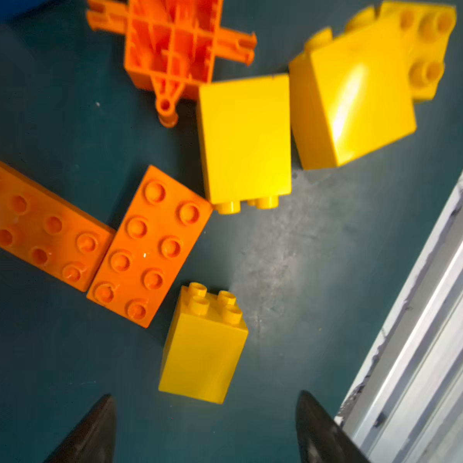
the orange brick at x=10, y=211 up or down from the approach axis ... up
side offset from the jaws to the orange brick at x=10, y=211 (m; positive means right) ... -0.084
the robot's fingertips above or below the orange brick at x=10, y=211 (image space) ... below
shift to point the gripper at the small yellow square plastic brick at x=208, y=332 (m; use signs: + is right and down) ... [+0.003, -0.004]
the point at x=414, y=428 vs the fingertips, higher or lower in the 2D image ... lower
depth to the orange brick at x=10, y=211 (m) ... 0.114
